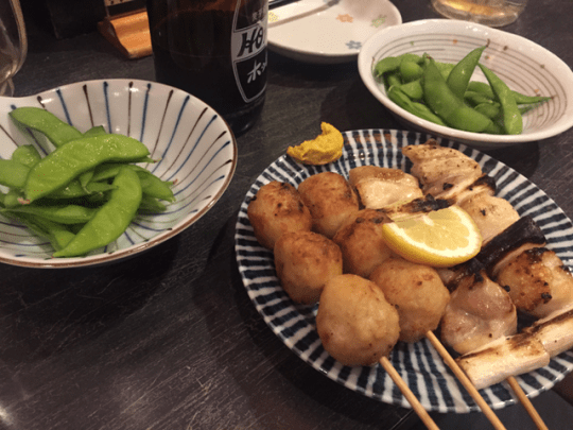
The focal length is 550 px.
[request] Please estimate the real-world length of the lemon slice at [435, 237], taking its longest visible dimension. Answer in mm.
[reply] 44
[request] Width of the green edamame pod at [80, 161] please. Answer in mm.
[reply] 15
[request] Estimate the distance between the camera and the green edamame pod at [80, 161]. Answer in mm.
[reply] 255
